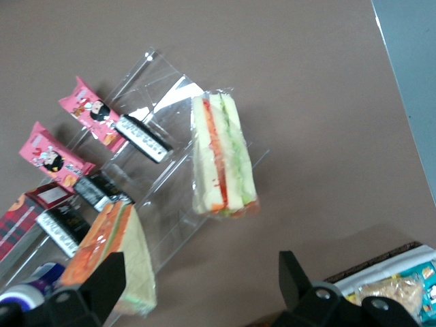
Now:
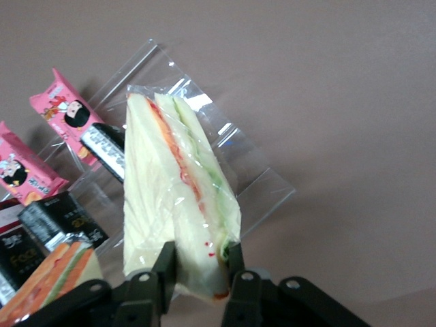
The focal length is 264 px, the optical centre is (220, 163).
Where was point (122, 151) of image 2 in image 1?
[146, 133]
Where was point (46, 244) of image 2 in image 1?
[95, 206]
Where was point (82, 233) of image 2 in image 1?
[121, 195]
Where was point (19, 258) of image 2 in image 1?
[72, 221]
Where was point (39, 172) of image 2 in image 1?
[73, 158]
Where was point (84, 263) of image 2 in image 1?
[128, 213]
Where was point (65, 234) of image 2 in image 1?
[108, 197]
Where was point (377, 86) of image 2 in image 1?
[329, 71]
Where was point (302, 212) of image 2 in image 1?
[280, 175]
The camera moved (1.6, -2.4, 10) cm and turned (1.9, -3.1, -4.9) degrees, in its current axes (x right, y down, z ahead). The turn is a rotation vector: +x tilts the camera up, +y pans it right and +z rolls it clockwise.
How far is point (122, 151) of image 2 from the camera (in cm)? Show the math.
Match in image 1: (146, 133)
Lens distortion: small
Without the rotation = (146, 133) rotated by (-1.9, 3.1, 4.9) degrees = (164, 137)
Disparity in x = 164 − 122 = 42 px
Pixels from centre = 164 − 220 = -56 px
Depth = (focal length × move right − pixels from centre × move ahead) ÷ disparity = (264 × 1.6 − (-56) × 10) ÷ 42 = (422.4 − (-560)) ÷ 42 = 982.4 ÷ 42 = 23.4 cm
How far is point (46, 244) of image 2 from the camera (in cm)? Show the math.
Match in image 1: (95, 206)
Lens distortion: small
Without the rotation = (95, 206) rotated by (-1.9, 3.1, 4.9) degrees = (108, 204)
Disparity in x = 108 − 46 = 62 px
Pixels from centre = 108 − 220 = -112 px
Depth = (focal length × move right − pixels from centre × move ahead) ÷ disparity = (264 × 1.6 − (-112) × 10) ÷ 62 = (422.4 − (-1120)) ÷ 62 = 1542.4 ÷ 62 = 24.9 cm
